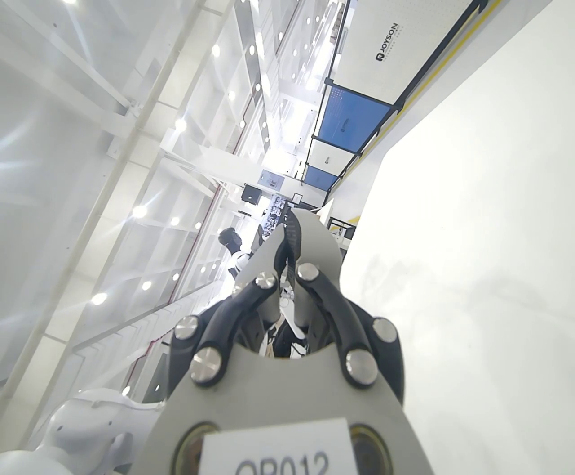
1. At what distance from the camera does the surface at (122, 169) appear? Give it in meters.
around 3.22m
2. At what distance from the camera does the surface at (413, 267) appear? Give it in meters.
around 0.33m
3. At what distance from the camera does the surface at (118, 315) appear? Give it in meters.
around 4.21m
